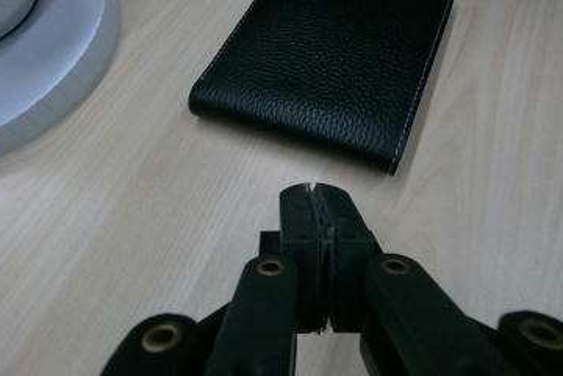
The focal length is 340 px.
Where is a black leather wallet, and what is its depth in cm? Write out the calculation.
Position in the image: (315, 74)
Edge pixels: (234, 30), (422, 87)
Span in the image = √((422 − 234)² + (87 − 30)²) = 196 px
Actual span ≈ 10.3 cm
Distance from the camera = focal length × actual span / span in the image = 340 × 10.3 / 196 = 17.9 cm
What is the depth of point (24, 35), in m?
0.194
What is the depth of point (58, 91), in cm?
17.6
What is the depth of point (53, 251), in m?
0.150
